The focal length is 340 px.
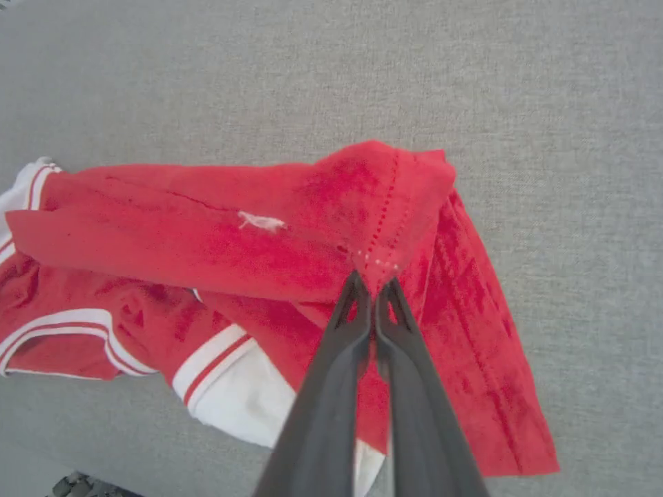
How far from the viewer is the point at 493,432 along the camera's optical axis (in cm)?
14.2

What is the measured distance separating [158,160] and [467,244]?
0.218m

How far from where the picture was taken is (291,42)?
234 mm

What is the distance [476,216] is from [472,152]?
35 mm

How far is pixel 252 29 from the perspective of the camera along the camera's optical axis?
252 millimetres

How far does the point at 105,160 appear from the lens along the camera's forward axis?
271 millimetres

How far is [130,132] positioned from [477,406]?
0.295 metres

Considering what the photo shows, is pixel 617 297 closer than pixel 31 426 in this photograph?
Yes

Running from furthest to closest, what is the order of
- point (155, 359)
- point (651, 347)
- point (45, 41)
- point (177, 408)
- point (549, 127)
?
point (45, 41), point (177, 408), point (155, 359), point (549, 127), point (651, 347)

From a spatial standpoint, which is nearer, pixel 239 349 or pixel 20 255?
pixel 239 349

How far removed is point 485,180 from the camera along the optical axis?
0.169 metres

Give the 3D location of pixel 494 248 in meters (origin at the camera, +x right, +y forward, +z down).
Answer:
(0.080, 0.162, 0.000)

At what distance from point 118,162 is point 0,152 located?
171mm

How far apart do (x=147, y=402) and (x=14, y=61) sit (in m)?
0.411

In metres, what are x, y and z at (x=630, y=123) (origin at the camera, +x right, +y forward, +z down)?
(0.145, 0.151, -0.061)

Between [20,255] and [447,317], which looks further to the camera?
[20,255]

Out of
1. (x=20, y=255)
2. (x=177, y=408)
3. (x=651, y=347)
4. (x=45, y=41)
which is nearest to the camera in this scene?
(x=651, y=347)

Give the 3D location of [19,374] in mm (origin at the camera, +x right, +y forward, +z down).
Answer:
(-245, 276, 99)

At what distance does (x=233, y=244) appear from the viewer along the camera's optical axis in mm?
167

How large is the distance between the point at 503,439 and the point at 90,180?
0.266 metres

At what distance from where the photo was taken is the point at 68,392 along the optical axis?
254 mm

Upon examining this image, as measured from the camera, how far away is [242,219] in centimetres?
16.9

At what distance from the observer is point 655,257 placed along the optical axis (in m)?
0.138
